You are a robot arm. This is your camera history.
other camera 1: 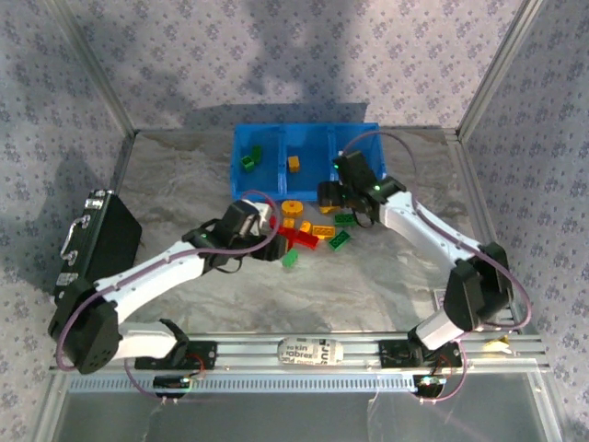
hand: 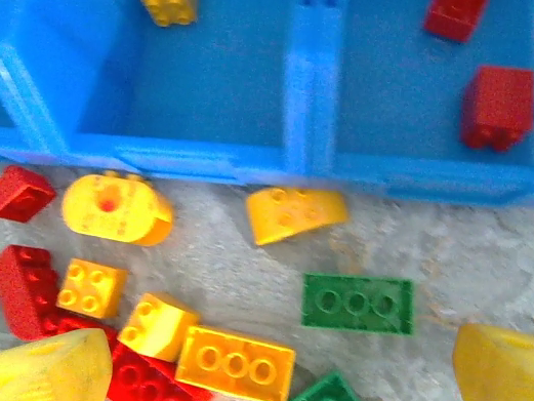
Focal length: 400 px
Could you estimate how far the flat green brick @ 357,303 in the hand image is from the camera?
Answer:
23.2 cm
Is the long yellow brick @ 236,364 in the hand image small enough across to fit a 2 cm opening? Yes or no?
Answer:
no
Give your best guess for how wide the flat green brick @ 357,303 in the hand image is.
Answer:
3.0 cm
